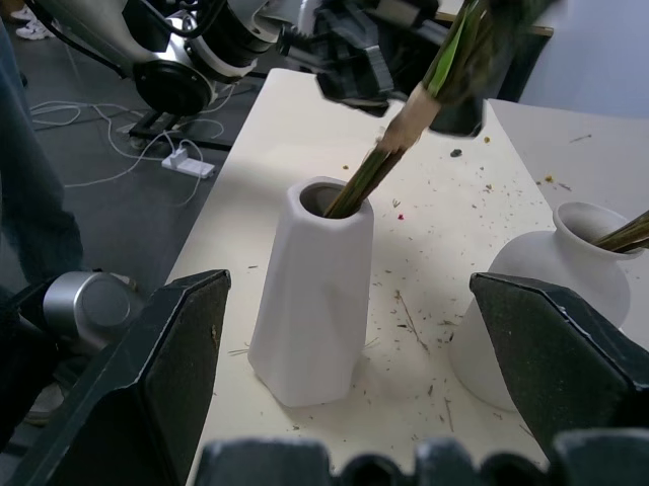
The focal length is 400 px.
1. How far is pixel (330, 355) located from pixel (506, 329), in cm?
14.5 cm
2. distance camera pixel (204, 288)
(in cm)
8.4 cm
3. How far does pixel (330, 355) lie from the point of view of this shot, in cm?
22.2 cm
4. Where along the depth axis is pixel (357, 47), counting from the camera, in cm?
13.1 cm
